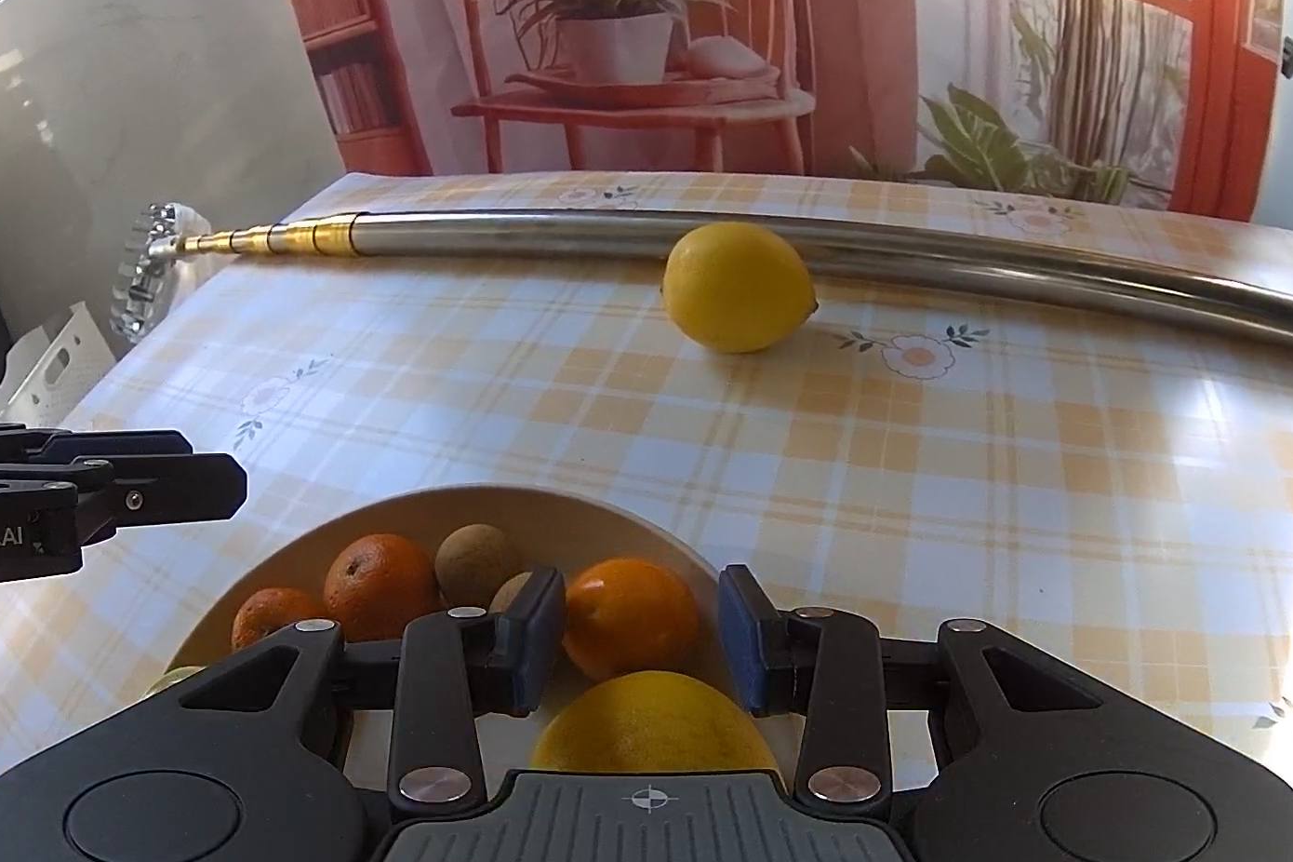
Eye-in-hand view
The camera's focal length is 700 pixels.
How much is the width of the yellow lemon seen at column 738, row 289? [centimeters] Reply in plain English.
It measures about 5.9 cm.
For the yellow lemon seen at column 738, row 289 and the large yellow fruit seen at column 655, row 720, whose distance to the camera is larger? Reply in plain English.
The yellow lemon is the more distant one.
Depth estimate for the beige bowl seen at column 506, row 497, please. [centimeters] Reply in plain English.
Maybe 21.9 cm.
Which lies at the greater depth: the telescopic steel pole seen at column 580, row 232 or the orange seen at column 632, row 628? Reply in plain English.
The telescopic steel pole is the more distant one.
